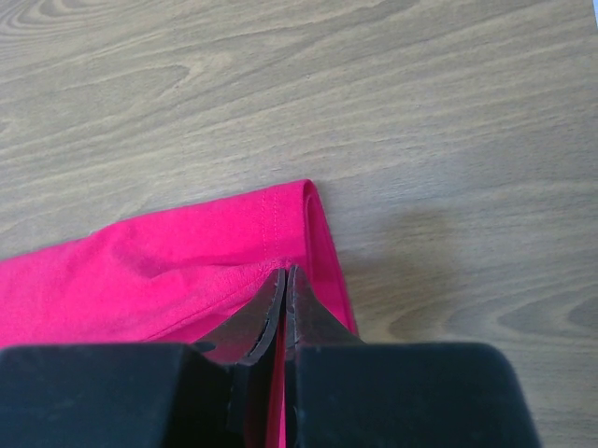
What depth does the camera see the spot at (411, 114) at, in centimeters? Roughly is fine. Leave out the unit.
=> 18
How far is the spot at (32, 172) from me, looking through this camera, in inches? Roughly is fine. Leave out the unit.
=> 10
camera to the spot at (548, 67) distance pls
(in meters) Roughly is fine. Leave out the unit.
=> 0.17
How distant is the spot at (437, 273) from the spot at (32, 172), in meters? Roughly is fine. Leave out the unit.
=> 0.27
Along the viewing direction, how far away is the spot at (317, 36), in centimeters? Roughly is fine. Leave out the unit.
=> 20
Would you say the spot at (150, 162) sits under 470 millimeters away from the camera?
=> yep
